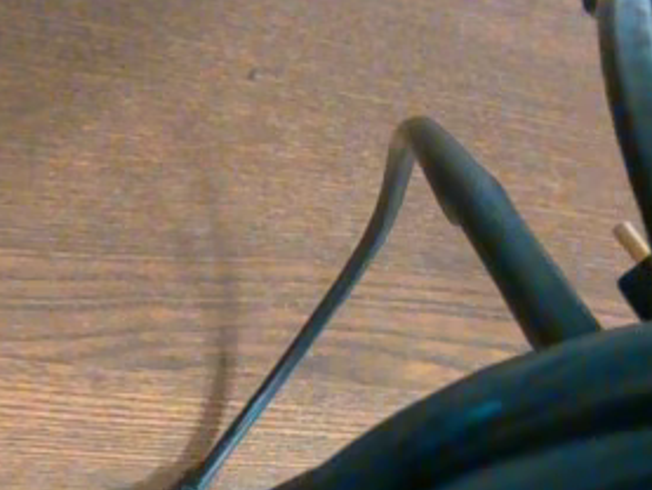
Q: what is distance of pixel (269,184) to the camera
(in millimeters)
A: 279 millimeters
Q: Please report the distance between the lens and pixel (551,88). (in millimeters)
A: 340 millimeters
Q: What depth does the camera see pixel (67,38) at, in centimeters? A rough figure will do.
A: 26 centimeters
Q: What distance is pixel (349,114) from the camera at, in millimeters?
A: 297 millimeters
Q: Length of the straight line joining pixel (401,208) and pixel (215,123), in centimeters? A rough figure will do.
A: 8 centimeters
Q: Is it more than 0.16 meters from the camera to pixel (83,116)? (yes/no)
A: Yes
